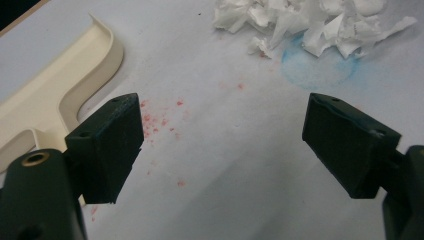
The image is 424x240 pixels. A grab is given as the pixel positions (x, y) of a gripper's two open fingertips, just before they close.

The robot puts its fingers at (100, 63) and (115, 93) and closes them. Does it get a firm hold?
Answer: Yes

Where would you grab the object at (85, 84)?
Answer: [[90, 58], [144, 30]]

